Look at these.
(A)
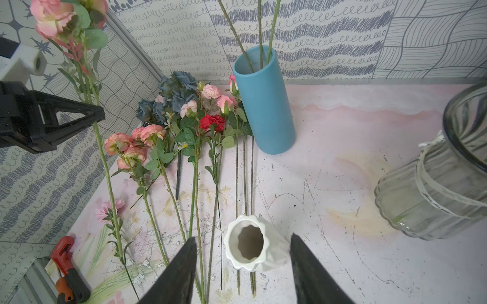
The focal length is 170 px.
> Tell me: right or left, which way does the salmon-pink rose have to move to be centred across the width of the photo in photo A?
Right.
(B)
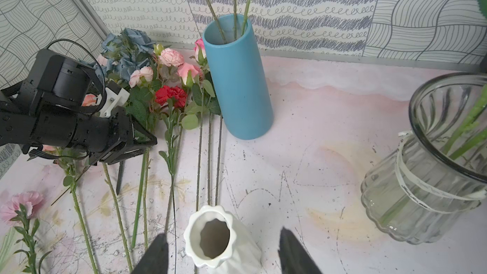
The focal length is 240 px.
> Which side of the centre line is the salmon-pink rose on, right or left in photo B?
Left.
